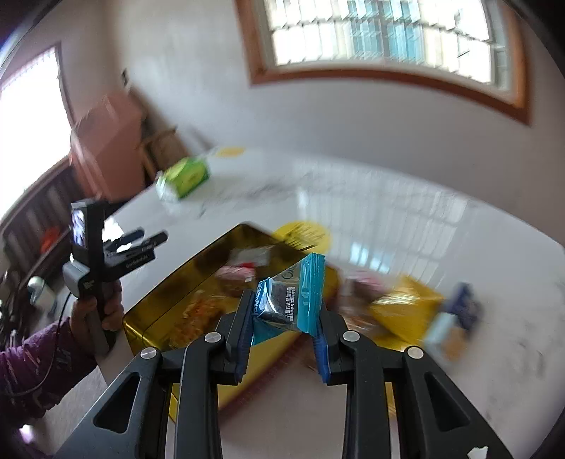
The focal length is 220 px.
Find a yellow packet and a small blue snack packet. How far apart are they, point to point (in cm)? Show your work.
Yellow packet: at (406, 311), depth ≈ 20.6 cm
Small blue snack packet: at (287, 298), depth ≈ 9.8 cm
Difference across the image ≈ 14.9 cm
Depth difference = 20.6 − 9.8 = 10.8 cm
Distance = √(difference across the image² + depth difference²) = √(14.9² + 10.8²) = 18.4 cm
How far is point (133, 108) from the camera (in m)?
1.550
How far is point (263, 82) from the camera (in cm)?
101.2
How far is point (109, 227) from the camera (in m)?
0.504
